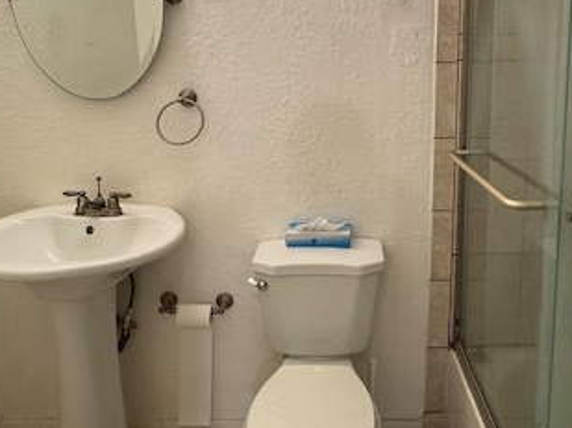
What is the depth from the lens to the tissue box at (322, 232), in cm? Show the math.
Edge pixels: (284, 234), (352, 234)
Actual span parallel to the image plane ≈ 20.2 cm
Span in pixels = 352 − 284 = 68 px
Focal length ≈ 580 px
Depth = focal length × actual span / span in pixels = 580 × 20.2 / 68 = 172.3 cm
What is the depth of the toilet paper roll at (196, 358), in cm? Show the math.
Edge pixels: (193, 303), (196, 427)
Actual span parallel to the image plane ≈ 40.3 cm
Span in pixels = √((196 − 193)² + (427 − 303)²) = 124 px
Depth = focal length × actual span / span in pixels = 580 × 40.3 / 124 = 188.5 cm
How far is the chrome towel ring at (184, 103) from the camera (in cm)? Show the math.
Edge pixels: (182, 89), (182, 146)
Actual span parallel to the image plane ≈ 17.5 cm
Span in pixels = 146 − 89 = 57 px
Depth = focal length × actual span / span in pixels = 580 × 17.5 / 57 = 178.1 cm
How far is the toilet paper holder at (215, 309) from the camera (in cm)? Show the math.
Edge pixels: (159, 302), (233, 304)
Actual span parallel to the image plane ≈ 23.8 cm
Span in pixels = √((233 − 159)² + (304 − 302)²) = 74 px
Depth = focal length × actual span / span in pixels = 580 × 23.8 / 74 = 186.5 cm
